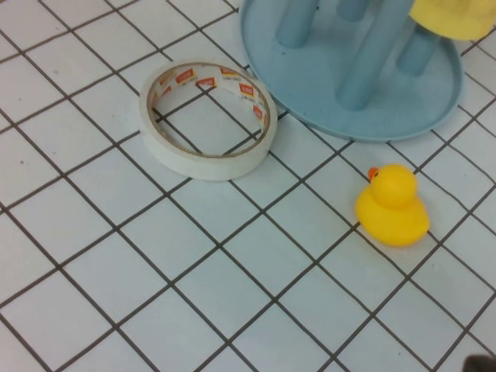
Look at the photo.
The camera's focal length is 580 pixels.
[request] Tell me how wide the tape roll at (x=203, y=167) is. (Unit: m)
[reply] 0.09
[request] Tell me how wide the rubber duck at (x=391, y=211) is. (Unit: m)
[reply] 0.04
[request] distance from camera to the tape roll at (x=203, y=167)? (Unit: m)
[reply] 0.37
